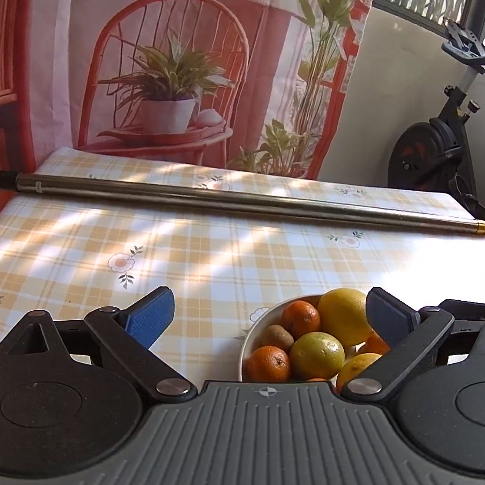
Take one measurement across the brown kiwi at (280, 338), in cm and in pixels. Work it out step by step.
True size ≈ 3.0 cm
Edges: (261, 334), (294, 341)
Size in the image = √((294 - 261)² + (341 - 334)²) = 34 px
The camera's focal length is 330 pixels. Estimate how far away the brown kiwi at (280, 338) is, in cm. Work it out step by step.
Depth = focal length · true size / size in the image = 330 · 3.0 / 34 = 29.1 cm
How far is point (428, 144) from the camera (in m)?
1.335
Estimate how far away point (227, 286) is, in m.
0.356
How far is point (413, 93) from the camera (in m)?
1.528
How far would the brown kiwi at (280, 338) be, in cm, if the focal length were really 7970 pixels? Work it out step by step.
Depth = focal length · true size / size in the image = 7970 · 3.0 / 34 = 703.2 cm
